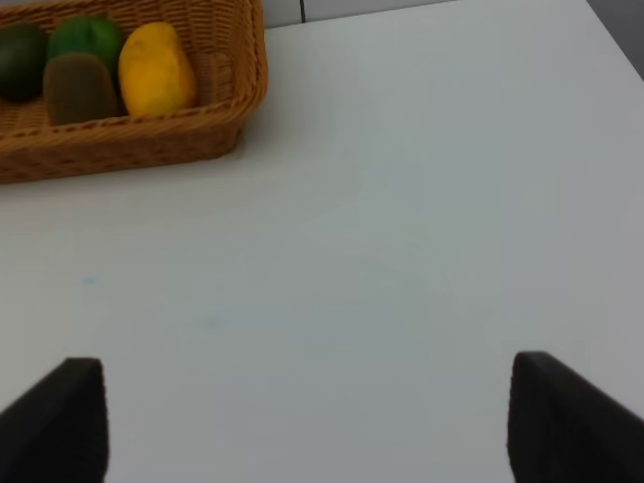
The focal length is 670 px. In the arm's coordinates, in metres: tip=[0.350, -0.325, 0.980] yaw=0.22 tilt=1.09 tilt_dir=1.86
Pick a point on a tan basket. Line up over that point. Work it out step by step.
Tan basket: pixel (98, 143)
Spot straight below the gripper: below the picture
Error right in the picture ~ -0.162 m
Error up in the picture ~ 0.288 m
Picture right, in the arm's axes = (cos(yaw), sin(yaw)) = (cos(0.22), sin(0.22)) = (0.976, 0.218)
Picture up, in the arm's axes = (-sin(yaw), cos(yaw)) = (-0.218, 0.976)
Move = error right * picture right + error up * picture up = -0.162 * (0.976, 0.218) + 0.288 * (-0.218, 0.976) = (-0.221, 0.246) m
Target = tip + move = (0.350, -0.325) + (-0.221, 0.246) = (0.129, -0.079) m
Distance to move = sqrt((-0.221)**2 + 0.246**2) = 0.331 m
Lined up before the move (within 0.02 m)? 0.331 >= 0.02, so no
